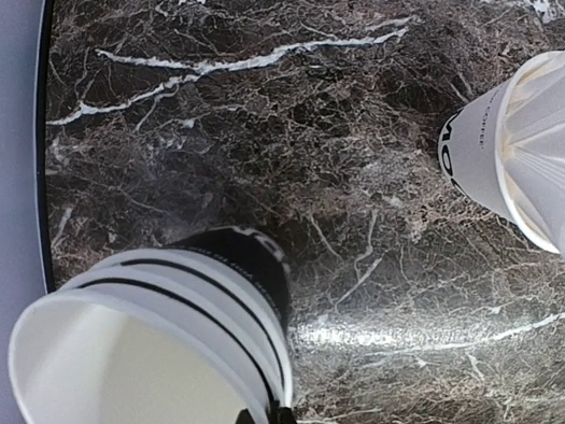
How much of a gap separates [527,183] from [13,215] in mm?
377

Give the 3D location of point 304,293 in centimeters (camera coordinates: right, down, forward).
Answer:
(1.6, 5.7, 25.8)

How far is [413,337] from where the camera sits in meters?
0.257

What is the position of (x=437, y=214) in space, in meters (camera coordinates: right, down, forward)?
(0.108, 0.001, 0.242)

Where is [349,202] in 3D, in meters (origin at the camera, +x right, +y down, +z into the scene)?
(0.045, -0.006, 0.246)

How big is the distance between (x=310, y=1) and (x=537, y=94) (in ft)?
0.562

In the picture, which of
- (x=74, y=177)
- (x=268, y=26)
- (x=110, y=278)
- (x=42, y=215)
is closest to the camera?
(x=110, y=278)

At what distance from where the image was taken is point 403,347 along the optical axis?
0.848ft

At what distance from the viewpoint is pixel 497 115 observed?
12.8 cm

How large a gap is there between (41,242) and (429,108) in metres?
0.358

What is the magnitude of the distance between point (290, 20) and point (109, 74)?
0.454ft

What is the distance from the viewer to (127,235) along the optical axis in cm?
26.2

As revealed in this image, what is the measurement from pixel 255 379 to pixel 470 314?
0.227 meters

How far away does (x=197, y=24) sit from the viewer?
0.234 metres

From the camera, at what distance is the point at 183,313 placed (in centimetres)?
8.5

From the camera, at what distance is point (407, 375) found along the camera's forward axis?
0.859 feet

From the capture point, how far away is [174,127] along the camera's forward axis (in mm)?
247

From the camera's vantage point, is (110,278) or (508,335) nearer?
(110,278)

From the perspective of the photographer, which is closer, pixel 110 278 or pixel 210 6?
pixel 110 278

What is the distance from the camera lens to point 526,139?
0.113m

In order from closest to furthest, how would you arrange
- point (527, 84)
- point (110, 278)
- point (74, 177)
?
point (110, 278), point (527, 84), point (74, 177)

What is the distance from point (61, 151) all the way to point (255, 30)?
0.577 ft

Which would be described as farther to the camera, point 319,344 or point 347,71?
point 319,344
